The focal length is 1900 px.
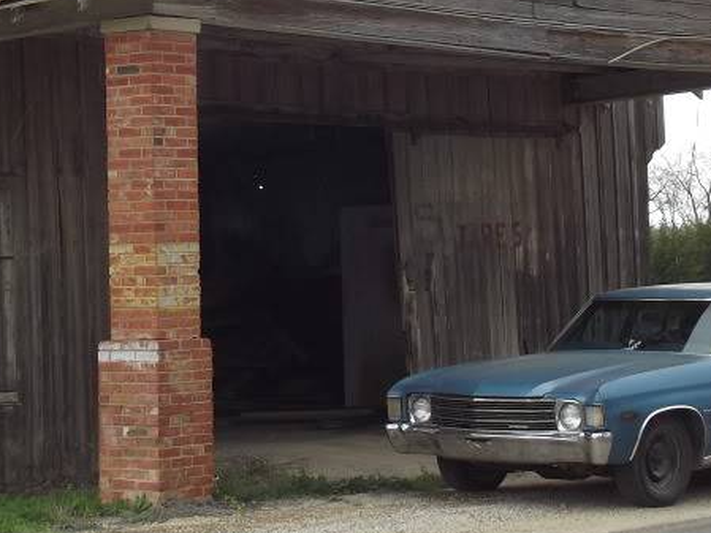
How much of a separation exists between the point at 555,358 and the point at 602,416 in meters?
1.43

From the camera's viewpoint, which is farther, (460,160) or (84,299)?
(460,160)

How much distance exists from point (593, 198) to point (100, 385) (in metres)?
9.33

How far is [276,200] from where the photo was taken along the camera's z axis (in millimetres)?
23414

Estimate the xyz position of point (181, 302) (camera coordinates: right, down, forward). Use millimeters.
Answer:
(-1186, 247, 12933)

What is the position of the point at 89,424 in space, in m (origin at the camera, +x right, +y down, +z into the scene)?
(-2.16, 1.29, 15.48)

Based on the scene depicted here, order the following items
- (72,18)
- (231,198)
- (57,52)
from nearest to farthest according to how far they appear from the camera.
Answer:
1. (72,18)
2. (57,52)
3. (231,198)

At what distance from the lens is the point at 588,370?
13.0 meters

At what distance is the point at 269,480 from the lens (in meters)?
14.5

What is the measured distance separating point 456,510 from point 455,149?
22.7ft

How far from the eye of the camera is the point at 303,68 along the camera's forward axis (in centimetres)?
1790

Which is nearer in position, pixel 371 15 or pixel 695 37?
pixel 371 15

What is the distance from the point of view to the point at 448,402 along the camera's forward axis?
13.3 m

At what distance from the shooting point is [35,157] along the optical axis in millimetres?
15098

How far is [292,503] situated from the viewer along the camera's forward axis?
13.6 meters

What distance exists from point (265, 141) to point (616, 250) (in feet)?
14.4

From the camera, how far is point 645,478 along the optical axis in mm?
12875

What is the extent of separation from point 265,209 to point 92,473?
8.55 meters

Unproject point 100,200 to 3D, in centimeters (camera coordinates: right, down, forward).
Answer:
(-209, -55, 1553)

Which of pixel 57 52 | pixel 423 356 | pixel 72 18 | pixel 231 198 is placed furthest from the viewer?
pixel 231 198

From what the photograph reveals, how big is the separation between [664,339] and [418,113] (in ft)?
19.3

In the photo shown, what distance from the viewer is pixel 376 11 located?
46.8 feet

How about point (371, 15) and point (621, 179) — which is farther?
point (621, 179)
